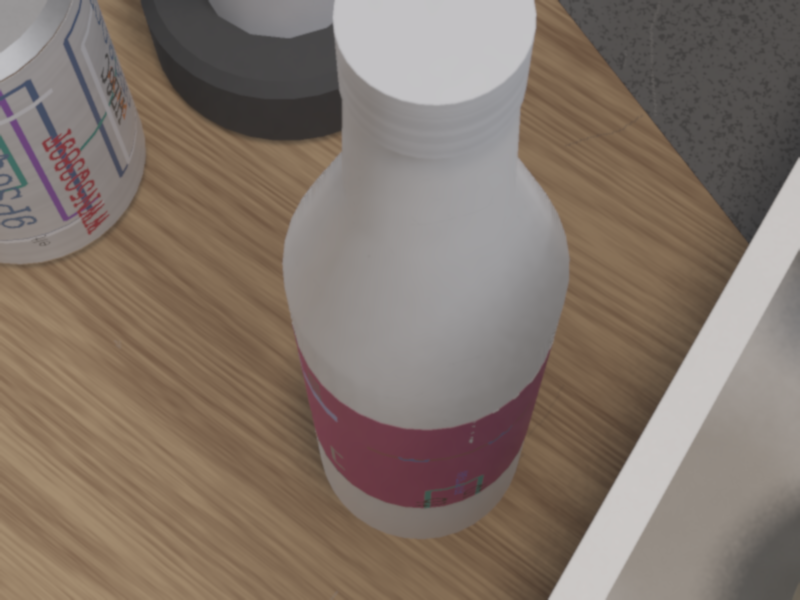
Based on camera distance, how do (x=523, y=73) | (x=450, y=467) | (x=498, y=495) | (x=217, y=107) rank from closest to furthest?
(x=523, y=73), (x=450, y=467), (x=498, y=495), (x=217, y=107)

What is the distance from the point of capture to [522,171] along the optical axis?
267 mm

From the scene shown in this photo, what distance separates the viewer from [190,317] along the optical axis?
43.9 cm

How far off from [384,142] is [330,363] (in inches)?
3.12

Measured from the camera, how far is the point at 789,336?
43.2 cm

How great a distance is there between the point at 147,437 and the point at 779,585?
19.0 cm

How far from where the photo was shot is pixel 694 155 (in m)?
0.46

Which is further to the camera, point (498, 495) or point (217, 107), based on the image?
point (217, 107)

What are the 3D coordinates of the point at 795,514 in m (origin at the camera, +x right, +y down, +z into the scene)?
(0.115, 0.063, 0.412)

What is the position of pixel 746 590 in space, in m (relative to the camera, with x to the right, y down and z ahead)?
(0.099, 0.083, 0.404)

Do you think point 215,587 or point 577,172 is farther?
point 577,172

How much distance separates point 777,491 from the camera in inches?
16.31

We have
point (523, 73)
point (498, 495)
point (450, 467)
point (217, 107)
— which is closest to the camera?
point (523, 73)

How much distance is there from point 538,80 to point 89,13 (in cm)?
16.0

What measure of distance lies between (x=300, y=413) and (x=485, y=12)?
235 mm

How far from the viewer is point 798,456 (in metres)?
0.42

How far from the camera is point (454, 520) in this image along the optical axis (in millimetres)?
397

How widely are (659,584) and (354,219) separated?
195 mm

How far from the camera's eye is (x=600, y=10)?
478 millimetres

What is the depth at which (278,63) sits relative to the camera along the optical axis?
1.415ft

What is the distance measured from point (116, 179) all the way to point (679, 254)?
17.7 cm

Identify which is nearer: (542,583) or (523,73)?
(523,73)

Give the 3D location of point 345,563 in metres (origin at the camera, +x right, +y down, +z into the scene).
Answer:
(-0.016, 0.077, 0.411)
